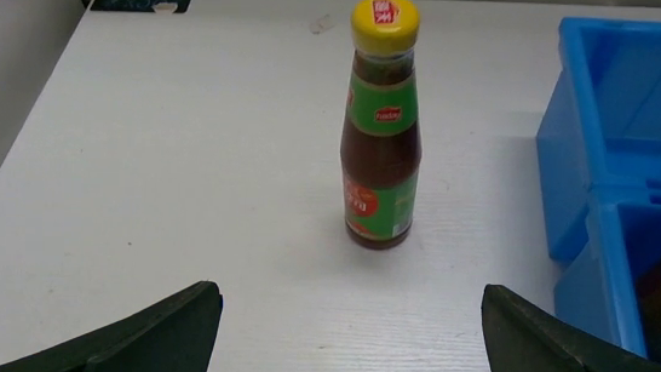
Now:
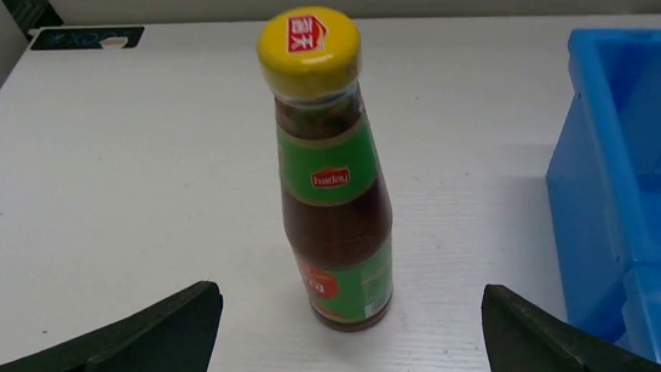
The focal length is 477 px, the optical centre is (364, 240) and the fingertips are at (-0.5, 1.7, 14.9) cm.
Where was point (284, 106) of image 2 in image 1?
[361, 60]
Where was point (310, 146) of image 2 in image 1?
[377, 89]
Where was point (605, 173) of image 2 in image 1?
[580, 127]
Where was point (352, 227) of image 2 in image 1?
[395, 155]
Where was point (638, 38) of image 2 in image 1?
[612, 26]
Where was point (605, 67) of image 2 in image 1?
[586, 48]
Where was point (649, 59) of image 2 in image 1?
[621, 44]
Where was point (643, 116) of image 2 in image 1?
[614, 90]
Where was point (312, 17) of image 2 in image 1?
[389, 0]
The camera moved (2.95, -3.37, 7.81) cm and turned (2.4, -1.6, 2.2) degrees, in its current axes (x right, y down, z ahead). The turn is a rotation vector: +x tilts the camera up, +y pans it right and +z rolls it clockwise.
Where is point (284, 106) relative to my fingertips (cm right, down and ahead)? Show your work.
Match in image 1: (361, 60)
Lens distortion: small
With the camera's turn undone = (361, 60) rotated by (-2.4, 1.6, -2.2) degrees = (368, 82)
Shift in x = 368 − 284 = 84 px
Pixels from centre = 368 − 364 = 4 px
Depth = (focal length × move right − pixels from centre × move ahead) / shift = (477 × 2.95 − 4 × 7.81) / 84 = (1407.15 − 31.24) / 84 = 1375.91 / 84 = 16.4 cm
Right of the camera = (x − centre x) × depth / focal length = (284 − 364) × 16.4 / 477 = -2.8 cm
Down from the camera = (y − centre y) × depth / focal length = (106 − 240) × 16.4 / 477 = -4.6 cm
From the fingertips = (right, down, depth) − fingertips = (-2.8, -4.6, 16.4) − (-0.5, 1.7, 14.9) = (-2.3, -6.3, 1.5) cm
If I closed now, would that point be between the fingertips? no
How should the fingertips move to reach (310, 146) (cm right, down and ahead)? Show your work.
Match in image 1: (377, 89)
Lens distortion: small
With the camera's turn undone = (377, 89) rotated by (-2.4, 1.6, -2.2) degrees = (385, 110)
Shift in x = 385 − 310 = 75 px
Pixels from centre = 385 − 364 = 21 px
Depth = (focal length × move right − pixels from centre × move ahead) / shift = (477 × 2.95 − 21 × 7.81) / 75 = (1407.15 − 164.01) / 75 = 1243.14 / 75 = 16.6 cm
Right of the camera = (x − centre x) × depth / focal length = (310 − 364) × 16.6 / 477 = -1.9 cm
Down from the camera = (y − centre y) × depth / focal length = (146 − 240) × 16.6 / 477 = -3.3 cm
From the fingertips = (right, down, depth) − fingertips = (-1.9, -3.3, 16.6) − (-0.5, 1.7, 14.9) = (-1.4, -5.0, 1.7) cm
If I closed now, would that point be between the fingertips? no
